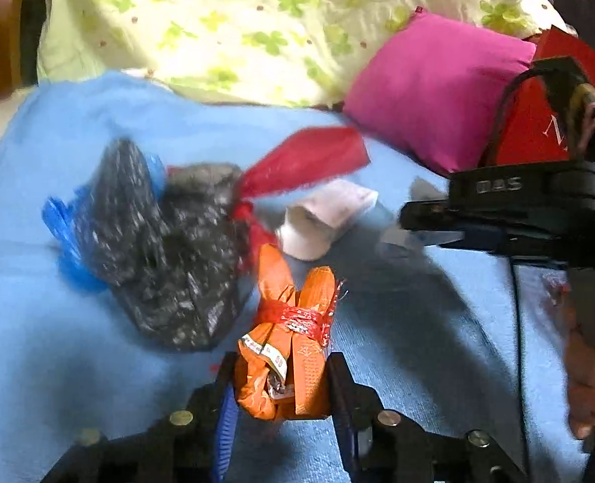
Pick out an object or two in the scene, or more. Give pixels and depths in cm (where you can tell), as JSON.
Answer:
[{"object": "white carton", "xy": [326, 217], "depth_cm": 22.9}, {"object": "black-and-blue plastic bag", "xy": [162, 249], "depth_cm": 13.9}, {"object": "red plastic scrap", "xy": [306, 160], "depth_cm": 19.5}, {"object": "blue blanket", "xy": [7, 339]}, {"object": "magenta pillow", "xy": [436, 85], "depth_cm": 42.8}]

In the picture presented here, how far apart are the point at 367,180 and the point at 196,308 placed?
0.911ft

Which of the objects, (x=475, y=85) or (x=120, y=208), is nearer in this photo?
(x=120, y=208)

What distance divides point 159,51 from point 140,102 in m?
0.270

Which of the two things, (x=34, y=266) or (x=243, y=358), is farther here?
(x=34, y=266)

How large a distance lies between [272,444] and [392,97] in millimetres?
560

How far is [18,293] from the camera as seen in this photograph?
0.148 m

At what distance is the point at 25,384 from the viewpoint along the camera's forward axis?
10.5 cm

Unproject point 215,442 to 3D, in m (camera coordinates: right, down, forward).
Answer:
(-0.021, 0.050, 0.063)

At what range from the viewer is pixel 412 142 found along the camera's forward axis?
0.486m

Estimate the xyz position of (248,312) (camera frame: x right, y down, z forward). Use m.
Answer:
(-0.029, 0.042, 0.177)

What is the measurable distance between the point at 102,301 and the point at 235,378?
0.404ft

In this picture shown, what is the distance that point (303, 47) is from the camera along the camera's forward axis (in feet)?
2.462

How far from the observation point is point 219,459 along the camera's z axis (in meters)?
0.062

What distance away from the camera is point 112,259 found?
127 millimetres

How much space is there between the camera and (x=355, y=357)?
167mm

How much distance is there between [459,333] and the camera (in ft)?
0.641

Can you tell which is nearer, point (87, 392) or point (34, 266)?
point (87, 392)
